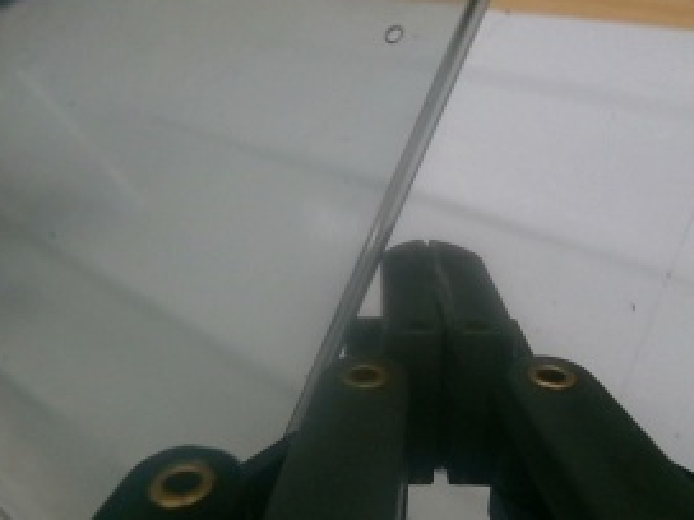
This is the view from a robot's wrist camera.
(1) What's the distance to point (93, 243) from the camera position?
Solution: 22.8 cm
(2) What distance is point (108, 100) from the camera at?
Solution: 31.1 cm
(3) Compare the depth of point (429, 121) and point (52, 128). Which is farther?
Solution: point (52, 128)
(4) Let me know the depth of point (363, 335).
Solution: 8.7 cm
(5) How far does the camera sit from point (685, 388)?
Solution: 13.7 cm
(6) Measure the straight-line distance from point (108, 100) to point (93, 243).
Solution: 12.0 cm
